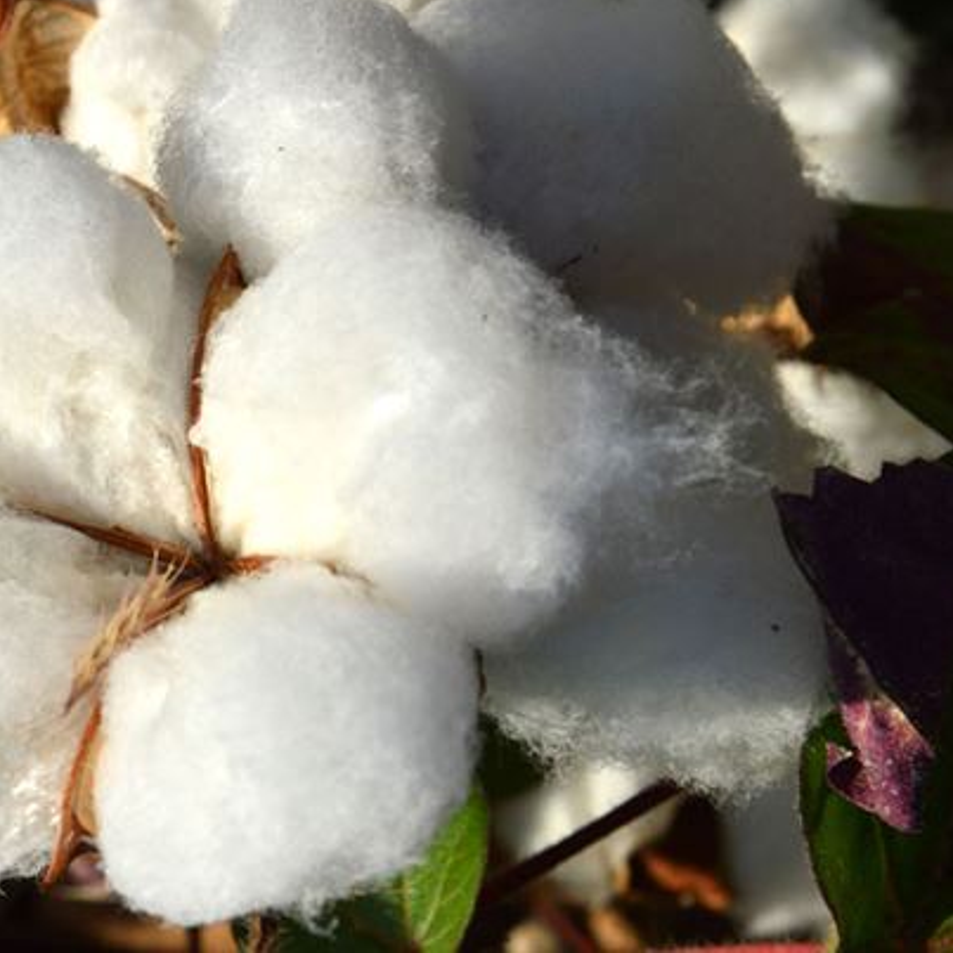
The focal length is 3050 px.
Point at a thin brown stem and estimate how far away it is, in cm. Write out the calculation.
Pixel: (575, 843)
Edge pixels: (478, 899), (675, 783)
Span in pixels = √((675 - 478)² + (899 - 783)²) = 229 px
Actual span ≈ 2.0 cm
Distance = focal length · actual span / span in pixels = 3050 · 2.0 / 229 = 26.6 cm
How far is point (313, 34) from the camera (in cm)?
24.4
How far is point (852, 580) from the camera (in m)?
0.235
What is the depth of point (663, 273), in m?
0.261
